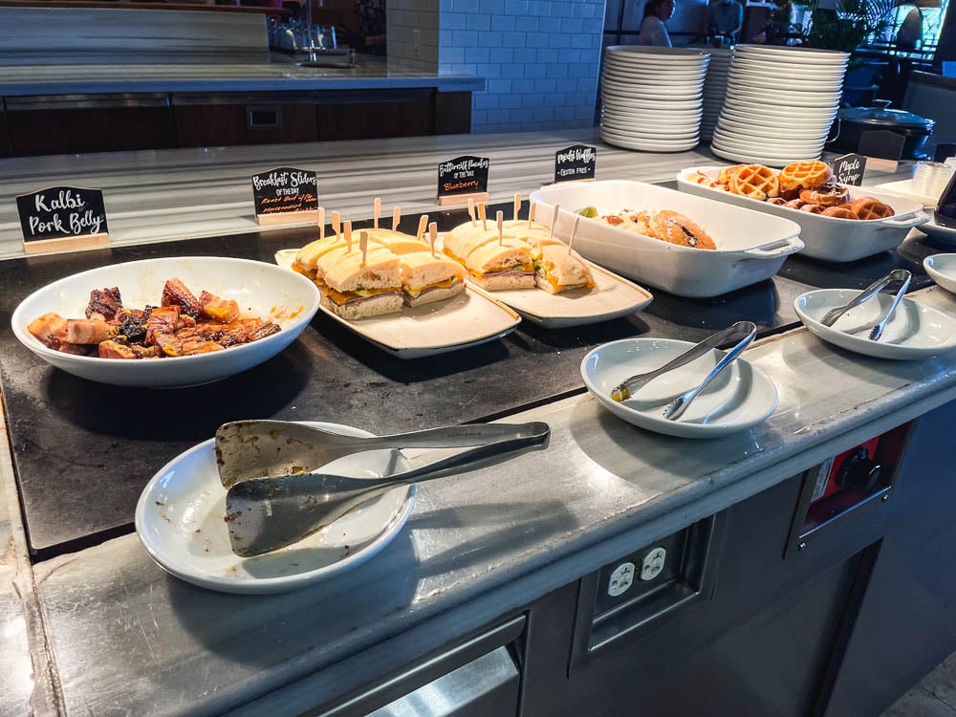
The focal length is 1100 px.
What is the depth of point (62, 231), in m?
1.381
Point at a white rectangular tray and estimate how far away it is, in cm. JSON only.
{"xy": [430, 322], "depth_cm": 120.5}
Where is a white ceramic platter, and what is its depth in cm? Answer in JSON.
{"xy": [146, 288], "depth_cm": 122.9}
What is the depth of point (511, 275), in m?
1.309
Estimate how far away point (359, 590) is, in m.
0.853
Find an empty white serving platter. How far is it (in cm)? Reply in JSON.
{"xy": [650, 401], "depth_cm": 109.0}
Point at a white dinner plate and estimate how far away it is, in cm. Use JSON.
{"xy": [296, 566], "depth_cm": 84.8}
